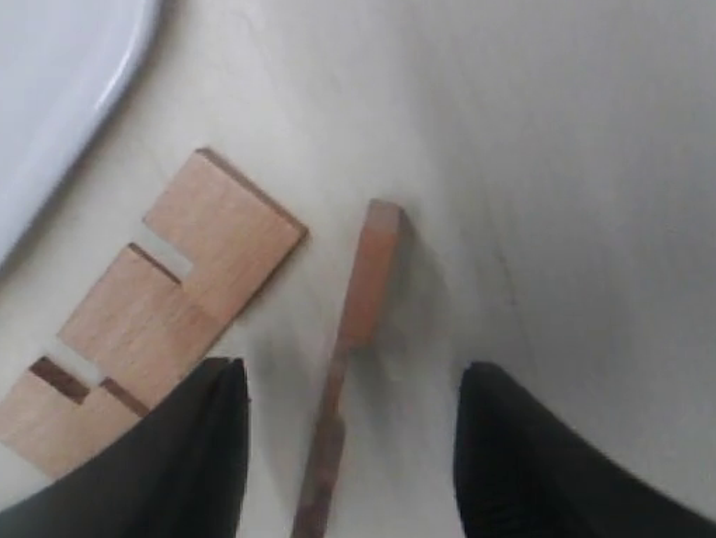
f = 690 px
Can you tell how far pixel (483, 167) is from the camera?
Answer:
about 4.9 in
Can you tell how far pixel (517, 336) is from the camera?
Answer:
about 5.2 in
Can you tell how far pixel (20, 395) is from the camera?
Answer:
about 5.6 in
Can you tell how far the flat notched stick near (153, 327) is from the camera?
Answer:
about 5.5 in
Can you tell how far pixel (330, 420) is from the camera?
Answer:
about 5.5 in
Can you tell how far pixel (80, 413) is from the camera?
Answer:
about 5.6 in
